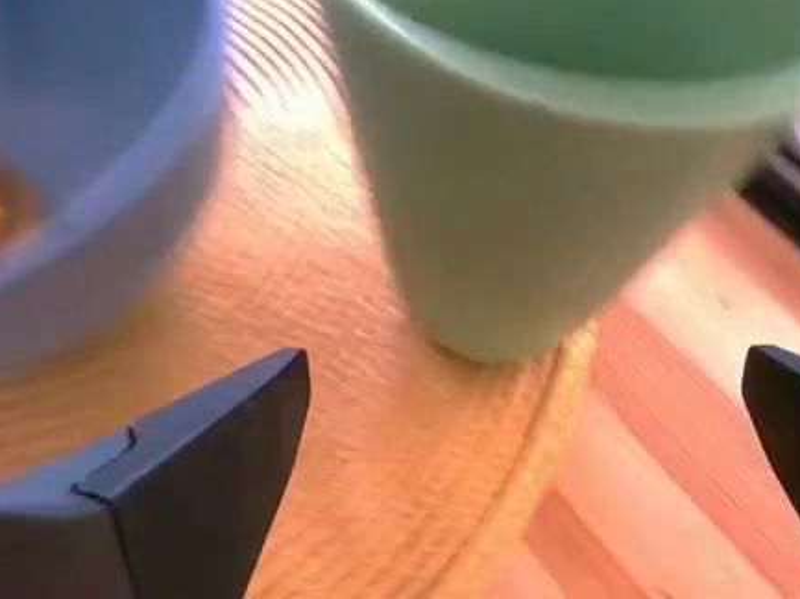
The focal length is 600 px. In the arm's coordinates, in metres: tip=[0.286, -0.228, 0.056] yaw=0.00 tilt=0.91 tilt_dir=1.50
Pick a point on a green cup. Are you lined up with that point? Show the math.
Green cup: pixel (496, 93)
Where the gripper would land if lowered straight down: (497, 458)
Offset right in the image ≈ -0.013 m
Offset up in the image ≈ 0.011 m
Image right, in the arm's axes = (cos(yaw), sin(yaw)) = (cos(0.00), sin(0.00)) = (1.000, 0.000)
Image up, in the arm's axes = (-sin(yaw), cos(yaw)) = (0.000, 1.000)
Move = offset right × image right + offset up × image up = -0.013 × (1.000, 0.000) + 0.011 × (0.000, 1.000) = (-0.013, 0.011) m
Goal = tip + move = (0.286, -0.228) + (-0.013, 0.011) = (0.273, -0.217) m
Length of the move = √((-0.013)² + 0.011²) = 0.017 m
Lined up (within 0.02 m)? 0.017 < 0.02, so yes
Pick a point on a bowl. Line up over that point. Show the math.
Bowl: pixel (89, 78)
Where the gripper would land if lowered straight down: (497, 458)
Offset right in the image ≈ -0.121 m
Offset up in the image ≈ 0.094 m
Image right, in the arm's axes = (cos(yaw), sin(yaw)) = (cos(0.00), sin(0.00)) = (1.000, 0.000)
Image up, in the arm's axes = (-sin(yaw), cos(yaw)) = (0.000, 1.000)
Move = offset right × image right + offset up × image up = -0.121 × (1.000, 0.000) + 0.094 × (0.000, 1.000) = (-0.121, 0.094) m
Goal = tip + move = (0.286, -0.228) + (-0.121, 0.094) = (0.165, -0.134) m
Length of the move = √((-0.121)² + 0.094²) = 0.153 m
Lined up already (within 0.02 m)? 0.153 ≥ 0.02, so no
